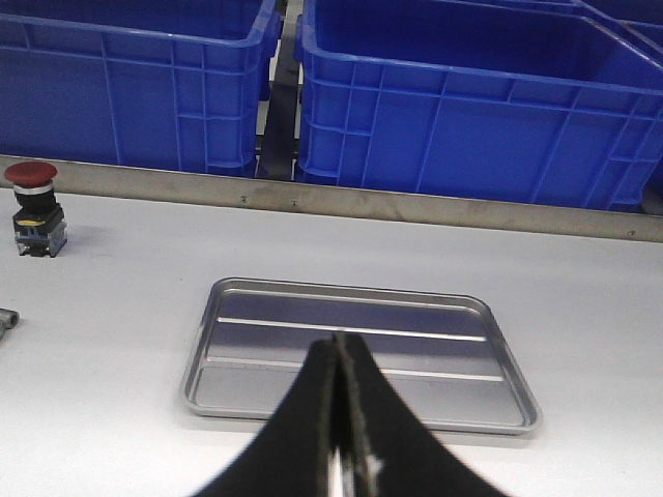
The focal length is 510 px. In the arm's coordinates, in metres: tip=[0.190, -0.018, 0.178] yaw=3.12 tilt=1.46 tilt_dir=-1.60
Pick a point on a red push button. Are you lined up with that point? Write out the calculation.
Red push button: at (26, 175)
Going straight down, the gripper lands: below the image
Offset right in the image: about -0.247 m
Offset up in the image: about 0.308 m
Image right, in the arm's axes = (cos(yaw), sin(yaw)) = (cos(3.12), sin(3.12)) = (-1.000, 0.022)
Image up, in the arm's axes = (-sin(yaw), cos(yaw)) = (-0.022, -1.000)
Move = offset right * image right + offset up * image up = -0.247 * (-1.000, 0.022) + 0.308 * (-0.022, -1.000) = (0.240, -0.313) m
Target = tip + move = (0.190, -0.018) + (0.240, -0.313) = (0.430, -0.331) m
Length of the move = sqrt(0.240^2 + (-0.313)^2) = 0.394 m
Lined up (within 0.02 m)? 0.394 >= 0.02, so no
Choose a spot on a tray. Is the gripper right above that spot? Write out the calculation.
Tray: at (438, 347)
Going straight down, the gripper lands: below the image
Offset right in the image: about 0.093 m
Offset up in the image: about 0.227 m
Image right, in the arm's axes = (cos(yaw), sin(yaw)) = (cos(3.12), sin(3.12)) = (-1.000, 0.022)
Image up, in the arm's axes = (-sin(yaw), cos(yaw)) = (-0.022, -1.000)
Move = offset right * image right + offset up * image up = 0.093 * (-1.000, 0.022) + 0.227 * (-0.022, -1.000) = (-0.098, -0.225) m
Target = tip + move = (0.190, -0.018) + (-0.098, -0.225) = (0.092, -0.243) m
Length of the move = sqrt((-0.098)^2 + (-0.225)^2) = 0.245 m
Lined up (within 0.02 m)? 0.245 >= 0.02, so no
